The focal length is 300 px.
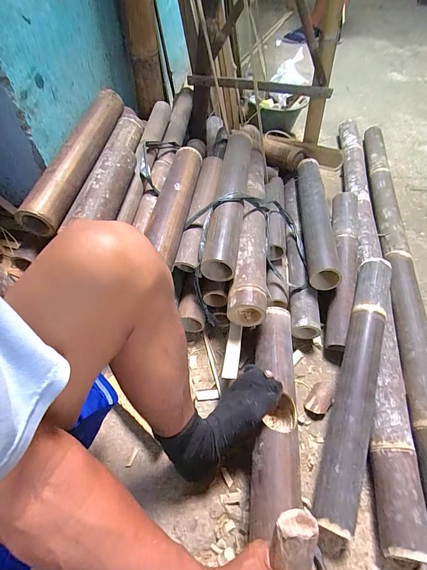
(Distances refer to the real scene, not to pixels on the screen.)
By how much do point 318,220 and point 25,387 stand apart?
28.32 inches

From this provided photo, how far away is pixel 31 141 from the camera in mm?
696

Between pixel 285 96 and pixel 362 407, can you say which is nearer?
pixel 362 407

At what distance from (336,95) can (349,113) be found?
0.167 meters

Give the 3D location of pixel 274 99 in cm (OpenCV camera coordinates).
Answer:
(24.6, -74.4, 120.9)

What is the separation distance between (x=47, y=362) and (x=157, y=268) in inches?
5.26

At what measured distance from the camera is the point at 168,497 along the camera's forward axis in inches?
21.33

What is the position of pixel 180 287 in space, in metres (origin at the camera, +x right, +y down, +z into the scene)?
(-0.085, 0.005, 0.778)

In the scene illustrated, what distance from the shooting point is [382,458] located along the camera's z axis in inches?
20.67

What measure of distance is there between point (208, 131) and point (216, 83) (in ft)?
0.652

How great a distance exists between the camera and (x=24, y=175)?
772mm

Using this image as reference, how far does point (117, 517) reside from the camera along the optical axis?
0.954 ft

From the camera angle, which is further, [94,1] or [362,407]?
[94,1]

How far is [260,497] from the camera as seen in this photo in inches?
18.27

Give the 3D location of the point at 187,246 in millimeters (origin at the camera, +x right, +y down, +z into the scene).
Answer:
(-61, -90, 710)

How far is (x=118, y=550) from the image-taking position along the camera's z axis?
0.917 feet

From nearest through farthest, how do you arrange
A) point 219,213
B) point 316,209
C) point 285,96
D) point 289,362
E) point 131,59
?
point 289,362 < point 219,213 < point 316,209 < point 131,59 < point 285,96

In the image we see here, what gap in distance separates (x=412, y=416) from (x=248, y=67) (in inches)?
90.73

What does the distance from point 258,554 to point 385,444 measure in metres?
0.309

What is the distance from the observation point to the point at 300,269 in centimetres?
75.7

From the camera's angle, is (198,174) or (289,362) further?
(198,174)

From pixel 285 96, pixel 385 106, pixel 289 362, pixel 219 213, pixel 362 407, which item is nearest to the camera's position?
pixel 362 407

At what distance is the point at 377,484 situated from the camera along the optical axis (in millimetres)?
512
